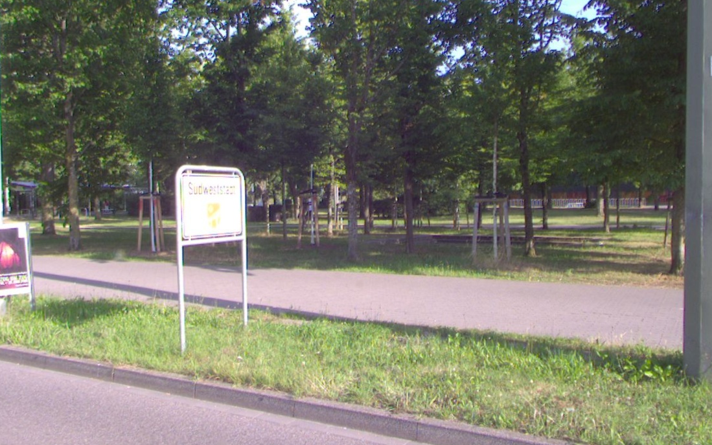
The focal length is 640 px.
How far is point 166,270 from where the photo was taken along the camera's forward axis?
12116 millimetres

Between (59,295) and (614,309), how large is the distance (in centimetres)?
764

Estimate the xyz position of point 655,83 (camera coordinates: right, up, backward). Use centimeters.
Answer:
(450, 203, -990)

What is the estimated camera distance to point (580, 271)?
446 inches

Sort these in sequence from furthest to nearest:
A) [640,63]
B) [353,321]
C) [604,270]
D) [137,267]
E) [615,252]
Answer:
[615,252], [137,267], [604,270], [640,63], [353,321]

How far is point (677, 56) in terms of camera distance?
10.2 meters

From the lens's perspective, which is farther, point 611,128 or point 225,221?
point 611,128

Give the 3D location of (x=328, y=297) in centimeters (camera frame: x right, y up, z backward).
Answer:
(-40, -100, -880)

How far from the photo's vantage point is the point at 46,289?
9.71m

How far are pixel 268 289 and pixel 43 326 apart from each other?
334cm

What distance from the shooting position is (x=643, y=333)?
659 centimetres

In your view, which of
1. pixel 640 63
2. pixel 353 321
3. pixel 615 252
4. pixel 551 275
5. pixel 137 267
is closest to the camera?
pixel 353 321

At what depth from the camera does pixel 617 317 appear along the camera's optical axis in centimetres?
729

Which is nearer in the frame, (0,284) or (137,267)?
(0,284)

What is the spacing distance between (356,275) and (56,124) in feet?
39.0

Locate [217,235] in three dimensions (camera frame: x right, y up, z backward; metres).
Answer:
(-1.44, -0.13, -6.49)

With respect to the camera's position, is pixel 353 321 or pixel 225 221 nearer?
pixel 225 221

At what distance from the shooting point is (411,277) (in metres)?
10.5

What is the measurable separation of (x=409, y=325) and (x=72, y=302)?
4345mm

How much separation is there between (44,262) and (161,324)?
8112 mm

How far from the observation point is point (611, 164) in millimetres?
9944

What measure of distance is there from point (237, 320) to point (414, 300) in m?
2.44

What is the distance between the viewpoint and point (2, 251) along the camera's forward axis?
328 inches
